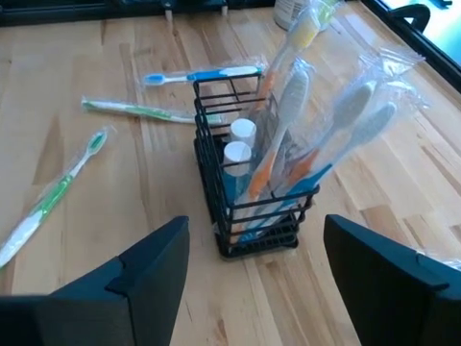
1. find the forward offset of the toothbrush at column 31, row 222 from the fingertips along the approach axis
174 mm
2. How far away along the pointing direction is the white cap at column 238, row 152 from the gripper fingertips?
149 mm
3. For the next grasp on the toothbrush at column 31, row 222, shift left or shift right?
left
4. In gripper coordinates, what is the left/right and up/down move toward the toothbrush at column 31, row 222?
left: 211 mm, down: 98 mm
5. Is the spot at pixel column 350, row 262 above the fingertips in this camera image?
no
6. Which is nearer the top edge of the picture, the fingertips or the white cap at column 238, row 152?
the white cap at column 238, row 152
